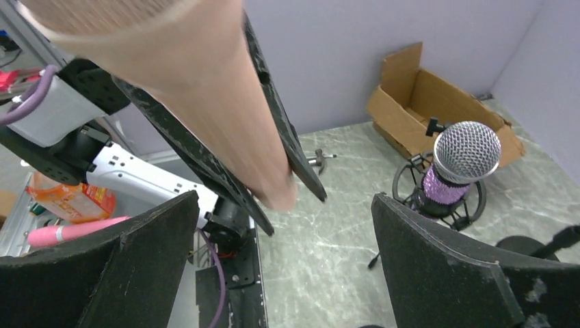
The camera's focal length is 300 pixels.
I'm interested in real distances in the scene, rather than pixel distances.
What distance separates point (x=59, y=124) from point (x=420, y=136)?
59.9 cm
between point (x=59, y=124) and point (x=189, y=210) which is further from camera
Point (x=59, y=124)
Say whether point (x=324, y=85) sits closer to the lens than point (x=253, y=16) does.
No
